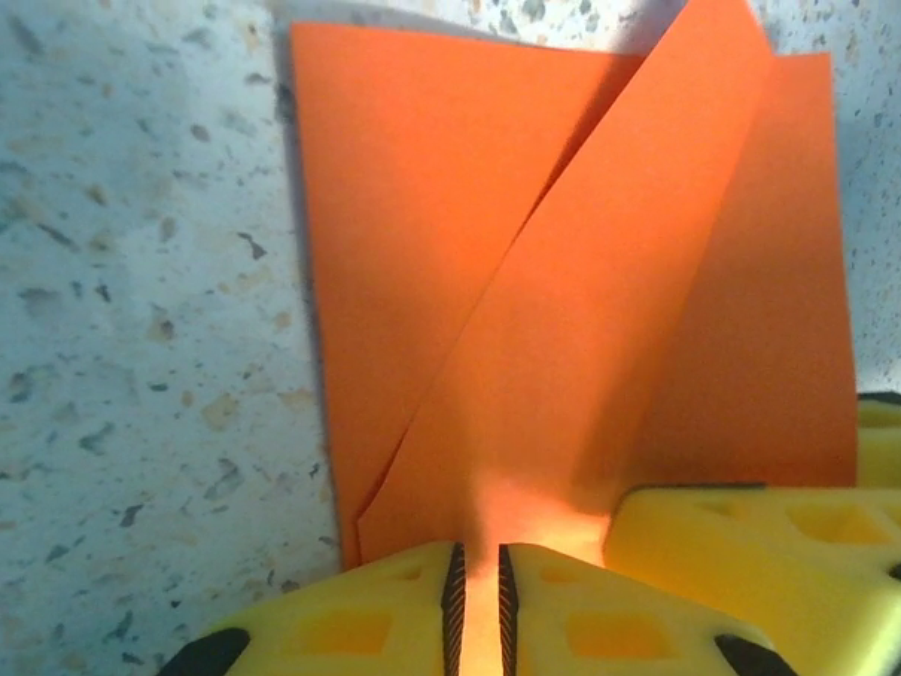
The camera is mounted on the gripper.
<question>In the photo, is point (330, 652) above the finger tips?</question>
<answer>No.</answer>
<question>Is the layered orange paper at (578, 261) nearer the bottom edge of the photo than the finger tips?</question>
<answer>No.</answer>
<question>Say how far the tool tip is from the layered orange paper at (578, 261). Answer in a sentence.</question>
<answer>The gap between the jaw tips and the layered orange paper at (578, 261) is about 0.05 meters.</answer>
